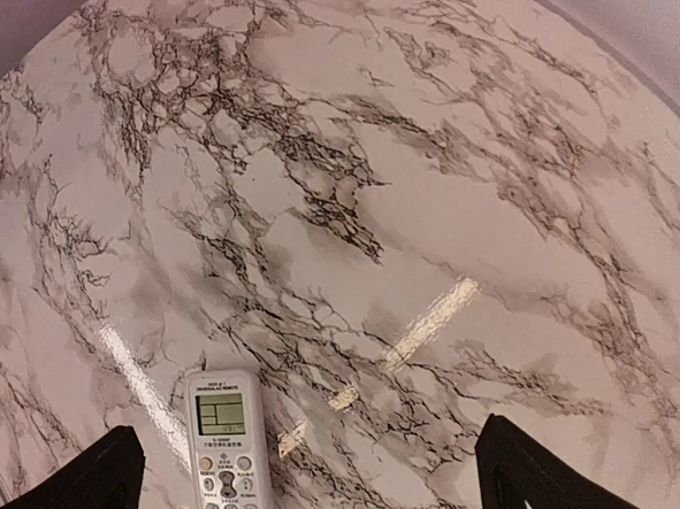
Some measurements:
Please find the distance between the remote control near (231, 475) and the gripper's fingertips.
Approximately 14.9 centimetres.
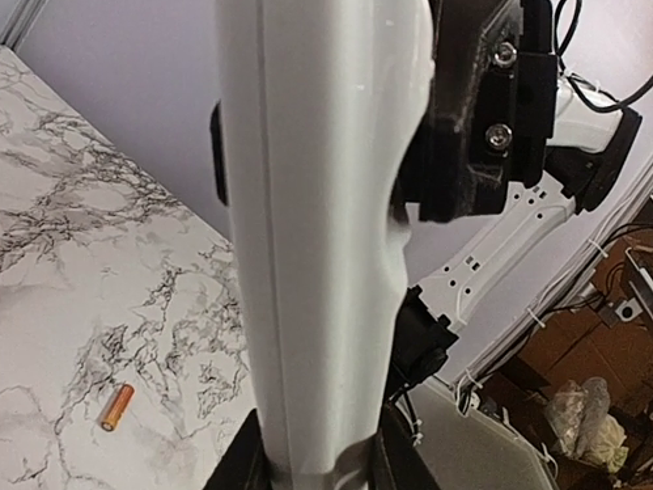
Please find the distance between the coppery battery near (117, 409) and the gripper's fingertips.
Approximately 23.2 centimetres.
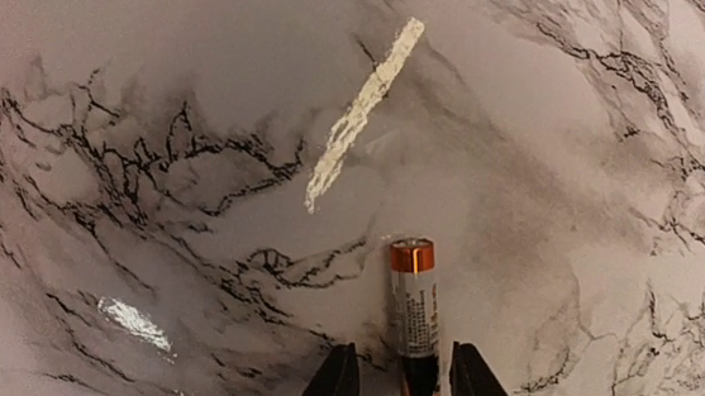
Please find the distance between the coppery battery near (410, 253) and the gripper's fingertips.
Approximately 2.8 centimetres.
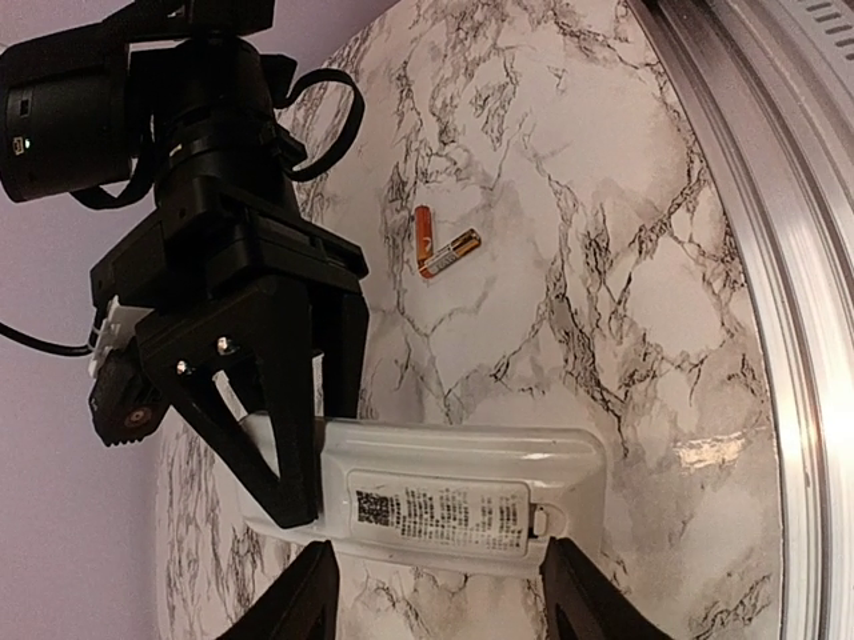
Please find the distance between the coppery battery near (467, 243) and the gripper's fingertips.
Approximately 20.1 centimetres.
